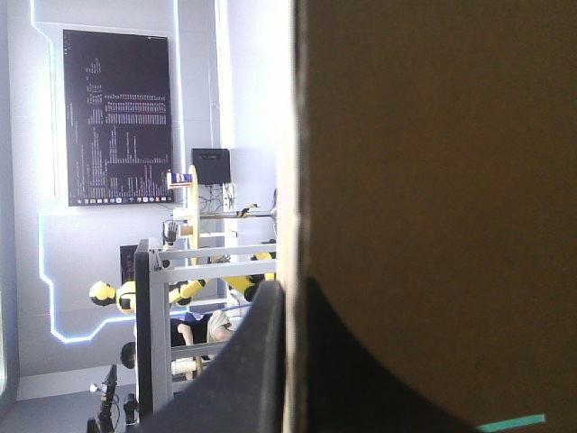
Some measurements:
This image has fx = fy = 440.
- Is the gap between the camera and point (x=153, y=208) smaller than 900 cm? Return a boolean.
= True
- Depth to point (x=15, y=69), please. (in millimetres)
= 5086
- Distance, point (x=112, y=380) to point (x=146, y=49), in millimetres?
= 3952
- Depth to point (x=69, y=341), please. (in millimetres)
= 4969
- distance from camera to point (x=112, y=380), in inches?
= 118.9
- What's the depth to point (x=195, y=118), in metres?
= 5.600
